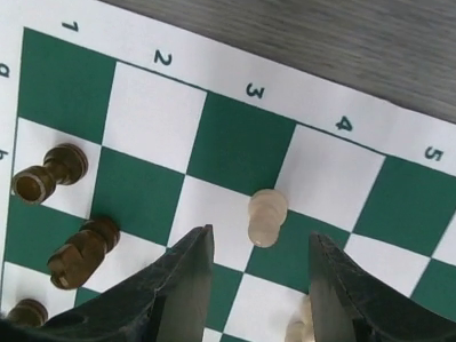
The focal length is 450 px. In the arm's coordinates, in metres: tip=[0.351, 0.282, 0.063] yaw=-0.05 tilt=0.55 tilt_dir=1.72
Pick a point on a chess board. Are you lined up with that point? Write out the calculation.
Chess board: pixel (188, 122)
Spot straight below the gripper: (264, 220)
Offset right in the image ≈ -0.034 m
Offset up in the image ≈ 0.031 m
Image right, in the arm's axes = (cos(yaw), sin(yaw)) = (cos(-0.05), sin(-0.05)) = (0.999, -0.050)
Image up, in the arm's axes = (-sin(yaw), cos(yaw)) = (0.050, 0.999)
Move = offset right · image right + offset up · image up = -0.034 · (0.999, -0.050) + 0.031 · (0.050, 0.999) = (-0.032, 0.033) m
Goal = tip + move = (0.351, 0.282) + (-0.032, 0.033) = (0.319, 0.315) m
Length of the move = √((-0.032)² + 0.033²) = 0.046 m
Lined up (within 0.02 m)? 0.046 ≥ 0.02, so no
